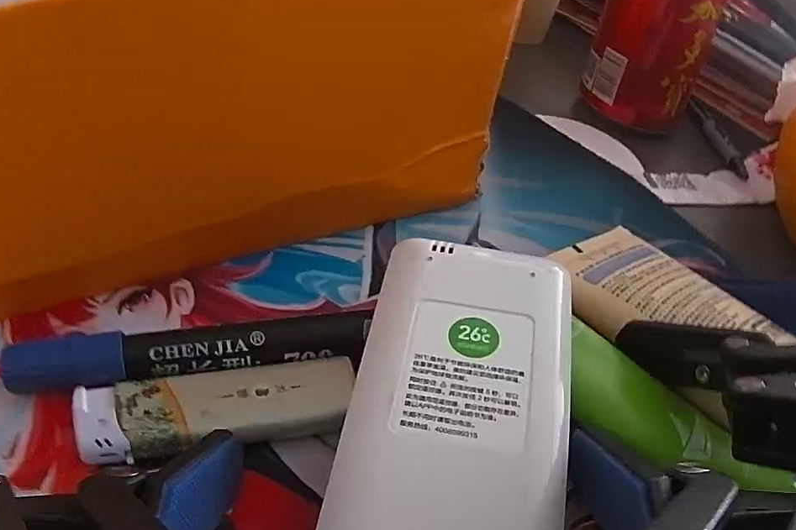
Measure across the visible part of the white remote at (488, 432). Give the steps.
Actual size ≈ 4.9 cm
Endpoints: (345, 421), (568, 439)
Size in the image = √((568 − 345)² + (439 − 421)²) = 224 px
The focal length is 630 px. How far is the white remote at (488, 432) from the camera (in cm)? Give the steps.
Distance from the camera = focal length × actual size / size in the image = 630 × 4.9 / 224 = 13.8 cm
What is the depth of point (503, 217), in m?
0.260
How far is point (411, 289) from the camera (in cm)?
15.7
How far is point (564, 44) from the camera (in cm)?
42.7
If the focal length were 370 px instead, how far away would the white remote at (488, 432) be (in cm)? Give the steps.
Distance from the camera = focal length × actual size / size in the image = 370 × 4.9 / 224 = 8.1 cm
